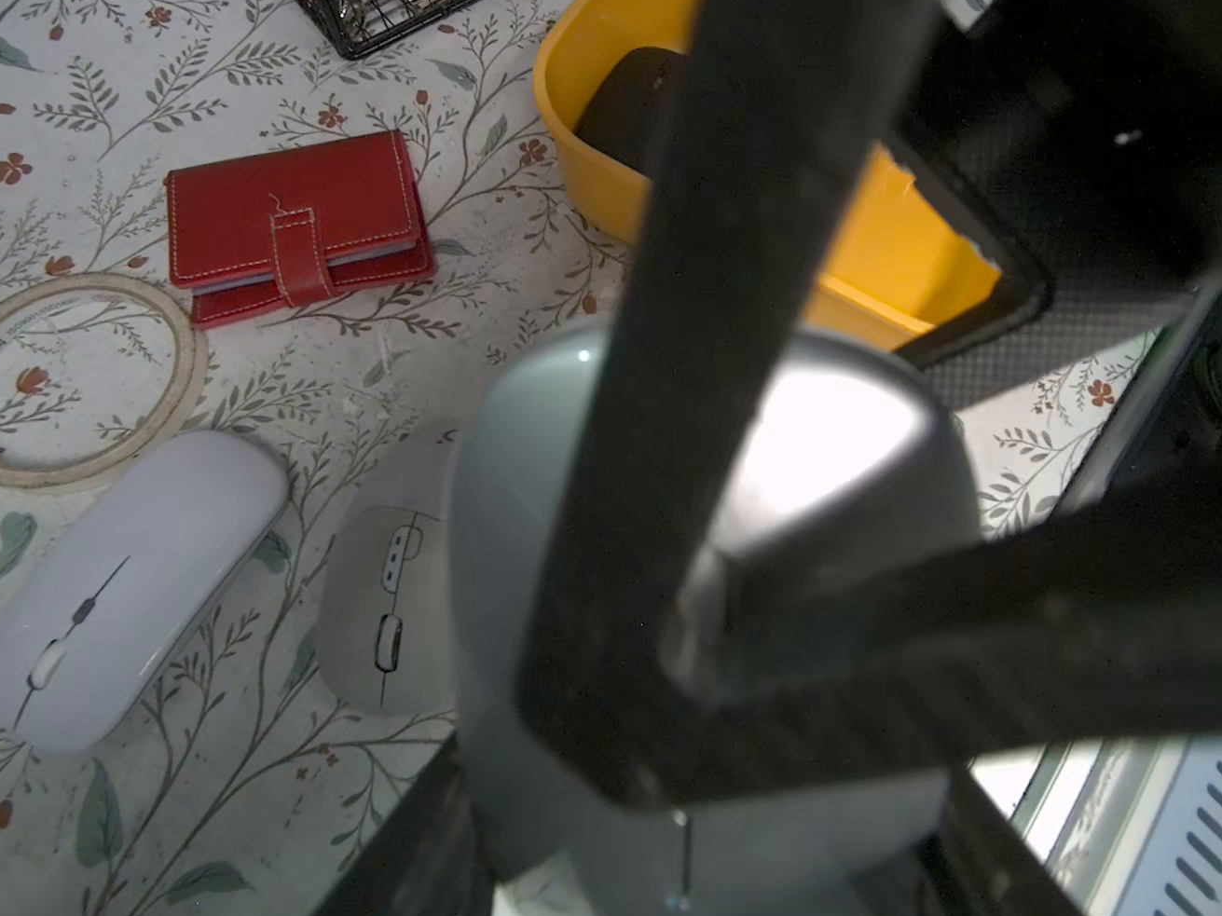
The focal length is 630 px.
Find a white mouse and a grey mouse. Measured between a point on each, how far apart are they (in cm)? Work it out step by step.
White mouse: pixel (123, 587), depth ≈ 22.0 cm
Grey mouse: pixel (384, 606), depth ≈ 22.1 cm
Offset across the image ≈ 9.2 cm
Depth offset = 22.1 − 22.0 = 0.1 cm
Straight-line distance = √(offset across the image² + depth offset²) = √(9.2² + 0.1²) = 9.2 cm
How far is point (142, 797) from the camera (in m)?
0.219
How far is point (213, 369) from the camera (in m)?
0.276
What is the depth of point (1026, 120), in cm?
8.8
